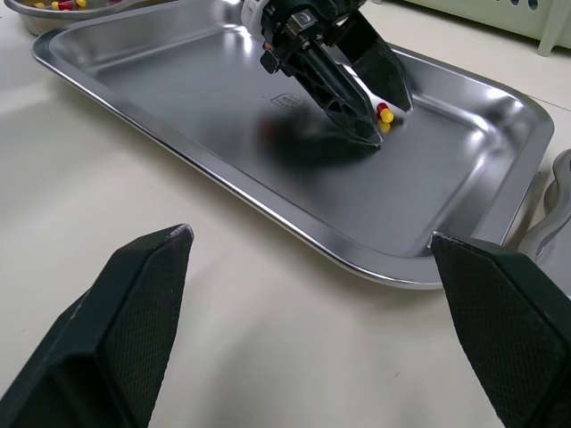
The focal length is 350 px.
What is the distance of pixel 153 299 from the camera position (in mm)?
71

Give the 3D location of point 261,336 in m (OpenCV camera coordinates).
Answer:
(-0.009, 0.045, 0.129)

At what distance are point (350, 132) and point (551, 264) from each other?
12.7 centimetres

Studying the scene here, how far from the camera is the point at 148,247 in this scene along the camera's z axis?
0.075m

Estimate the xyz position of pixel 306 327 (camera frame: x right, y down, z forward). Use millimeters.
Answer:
(7, 43, 133)

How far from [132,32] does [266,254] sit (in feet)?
0.757

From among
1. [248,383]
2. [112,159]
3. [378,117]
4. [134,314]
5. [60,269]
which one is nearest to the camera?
[134,314]

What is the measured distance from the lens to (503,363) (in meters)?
0.069

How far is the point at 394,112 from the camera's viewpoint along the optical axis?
257mm

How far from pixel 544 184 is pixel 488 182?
2.9cm

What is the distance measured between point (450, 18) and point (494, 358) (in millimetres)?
512

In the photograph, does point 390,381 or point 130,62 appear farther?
point 130,62

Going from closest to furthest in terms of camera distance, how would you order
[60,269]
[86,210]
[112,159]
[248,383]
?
[248,383]
[60,269]
[86,210]
[112,159]

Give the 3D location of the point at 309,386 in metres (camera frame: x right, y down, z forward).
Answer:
(0.007, 0.058, 0.118)

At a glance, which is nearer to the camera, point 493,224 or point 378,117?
point 493,224

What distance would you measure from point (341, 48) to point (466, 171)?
0.117 m

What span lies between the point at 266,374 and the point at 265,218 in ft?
0.242

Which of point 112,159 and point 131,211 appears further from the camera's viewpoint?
point 112,159

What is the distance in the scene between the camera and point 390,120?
0.801 feet

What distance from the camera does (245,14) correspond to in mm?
214

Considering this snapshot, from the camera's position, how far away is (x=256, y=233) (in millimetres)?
164

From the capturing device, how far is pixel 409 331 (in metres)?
0.135

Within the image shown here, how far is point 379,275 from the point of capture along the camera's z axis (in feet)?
0.407
